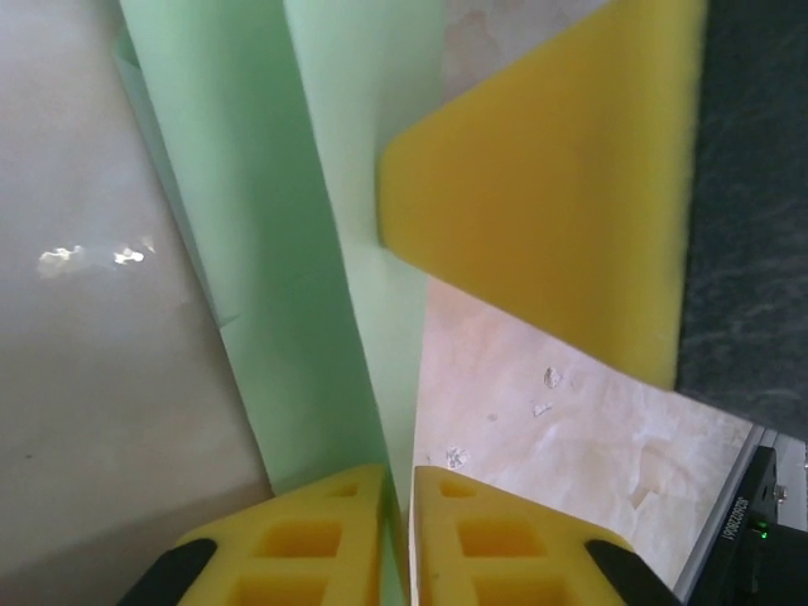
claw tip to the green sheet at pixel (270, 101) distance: 2.8 in
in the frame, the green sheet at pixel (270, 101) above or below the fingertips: above
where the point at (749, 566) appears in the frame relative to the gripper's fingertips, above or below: below
